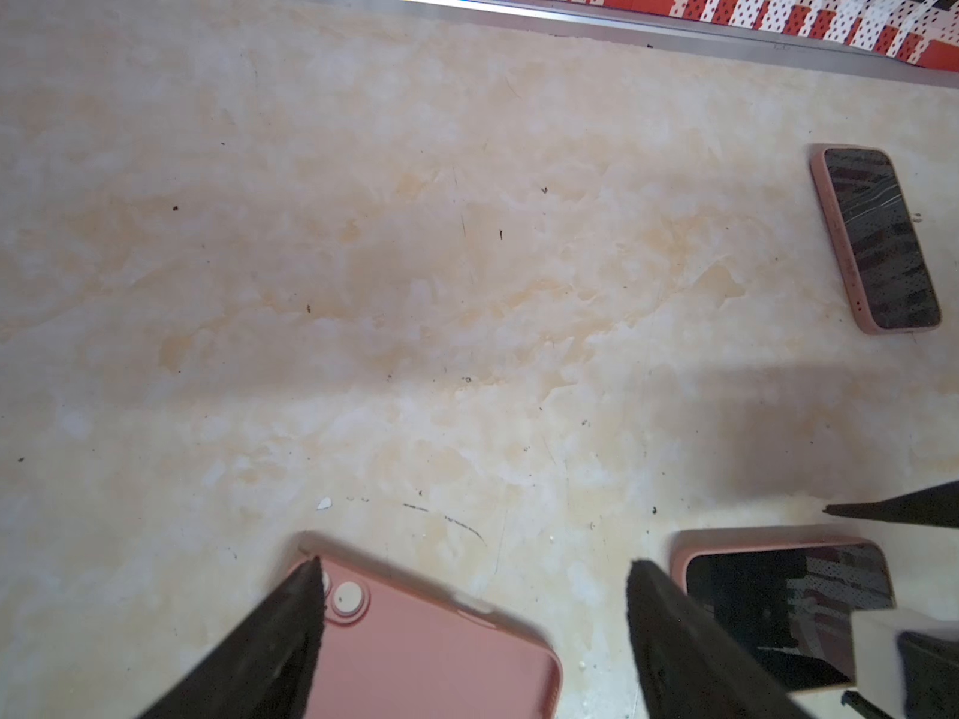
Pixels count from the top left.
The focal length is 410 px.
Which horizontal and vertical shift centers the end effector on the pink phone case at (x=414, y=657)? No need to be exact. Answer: Jog 31 mm left and 133 mm down.
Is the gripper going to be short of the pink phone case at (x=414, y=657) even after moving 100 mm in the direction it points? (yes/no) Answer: no
